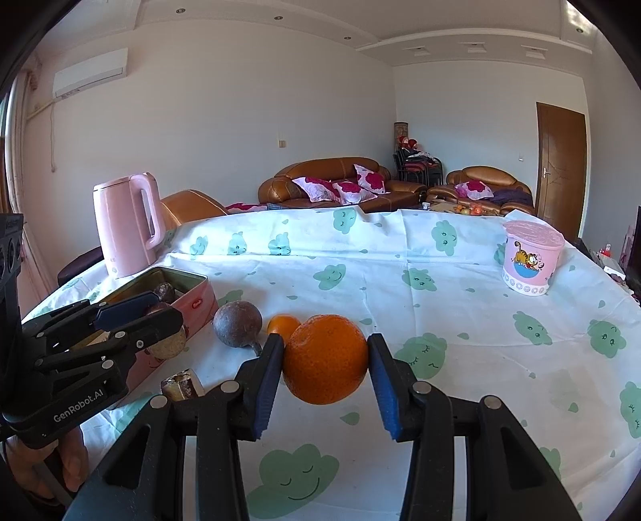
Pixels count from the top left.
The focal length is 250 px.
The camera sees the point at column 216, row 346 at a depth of 0.235 m.
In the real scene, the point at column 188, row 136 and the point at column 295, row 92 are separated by 1.436 m, point to point.
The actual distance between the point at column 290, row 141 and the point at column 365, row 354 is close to 3.007 m.
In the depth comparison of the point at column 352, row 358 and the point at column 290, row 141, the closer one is the point at column 352, row 358.
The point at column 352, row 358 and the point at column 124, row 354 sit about 0.120 m from each other.
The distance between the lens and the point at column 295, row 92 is 2.391 m.
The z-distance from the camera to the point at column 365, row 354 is 0.108 m.
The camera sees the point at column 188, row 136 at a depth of 1.817 m.
